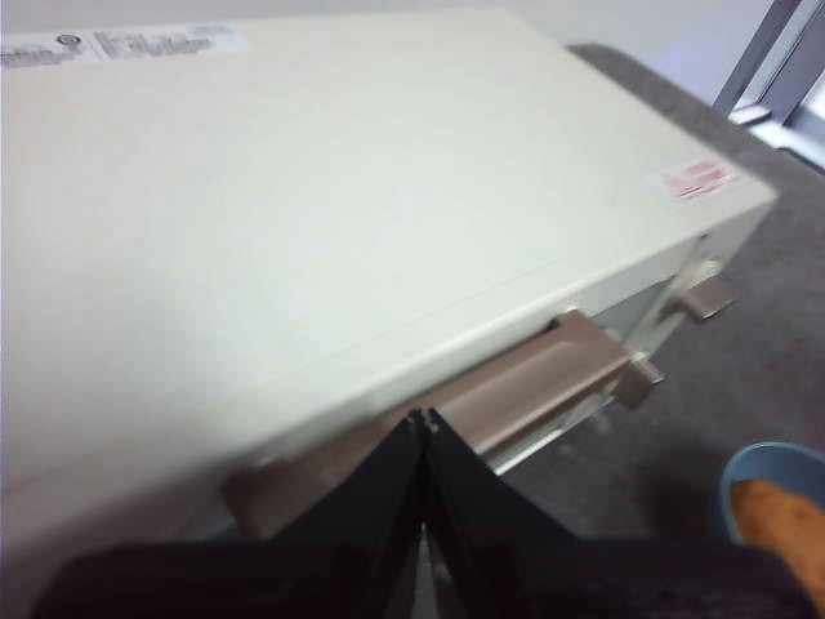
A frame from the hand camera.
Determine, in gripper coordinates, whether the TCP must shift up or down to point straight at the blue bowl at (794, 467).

down

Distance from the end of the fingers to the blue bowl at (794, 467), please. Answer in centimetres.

roughly 36.3 centimeters

